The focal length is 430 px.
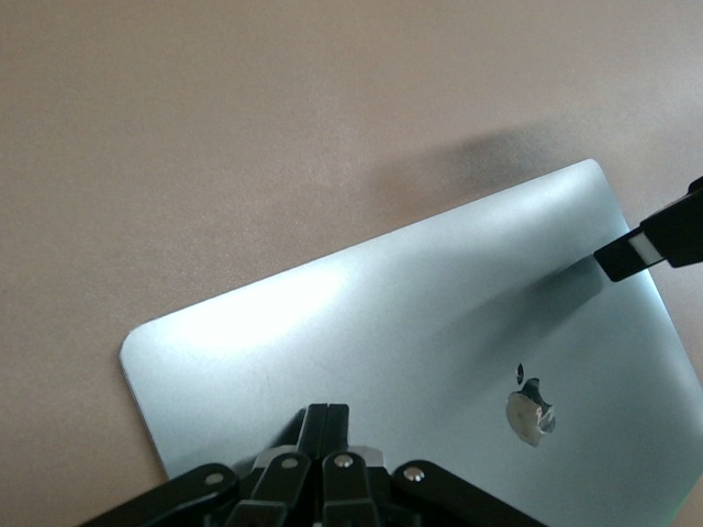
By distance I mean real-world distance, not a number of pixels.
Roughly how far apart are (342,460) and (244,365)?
58 millimetres

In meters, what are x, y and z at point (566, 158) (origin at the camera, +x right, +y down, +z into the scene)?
(0.144, -0.075, 0.287)

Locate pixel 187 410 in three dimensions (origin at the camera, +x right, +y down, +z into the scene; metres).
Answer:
(-0.057, 0.049, 0.145)

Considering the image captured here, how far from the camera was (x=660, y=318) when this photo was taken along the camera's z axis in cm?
28.9

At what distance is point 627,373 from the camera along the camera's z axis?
260 mm

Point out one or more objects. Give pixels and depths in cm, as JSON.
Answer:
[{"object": "laptop", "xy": [417, 328], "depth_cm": 19.6}]

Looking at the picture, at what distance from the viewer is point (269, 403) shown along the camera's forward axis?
0.519 ft

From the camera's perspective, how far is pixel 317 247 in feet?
0.617

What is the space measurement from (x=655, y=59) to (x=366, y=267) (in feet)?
1.244

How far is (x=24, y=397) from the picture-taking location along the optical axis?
13.0 cm

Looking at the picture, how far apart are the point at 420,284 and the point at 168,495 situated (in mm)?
135

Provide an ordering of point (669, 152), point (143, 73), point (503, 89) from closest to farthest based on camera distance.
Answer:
1. point (143, 73)
2. point (503, 89)
3. point (669, 152)

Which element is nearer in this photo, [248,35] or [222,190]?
[222,190]

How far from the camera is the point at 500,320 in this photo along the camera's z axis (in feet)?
0.726

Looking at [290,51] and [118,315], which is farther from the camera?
[290,51]

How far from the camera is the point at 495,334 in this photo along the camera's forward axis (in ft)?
0.714

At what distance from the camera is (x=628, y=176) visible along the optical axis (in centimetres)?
31.9

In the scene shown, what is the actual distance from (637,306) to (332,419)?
0.239 metres
